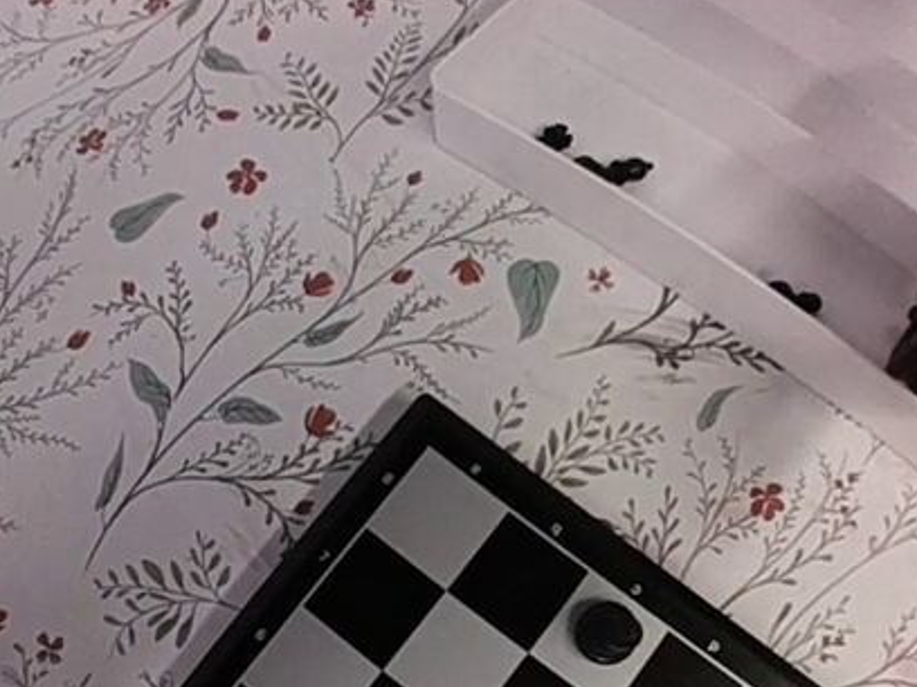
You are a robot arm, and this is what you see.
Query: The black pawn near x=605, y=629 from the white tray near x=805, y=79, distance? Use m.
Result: 0.270 meters
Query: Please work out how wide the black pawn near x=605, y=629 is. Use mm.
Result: 19 millimeters
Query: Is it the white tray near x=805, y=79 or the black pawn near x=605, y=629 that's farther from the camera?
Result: the white tray
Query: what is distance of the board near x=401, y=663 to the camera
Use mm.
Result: 223 millimeters
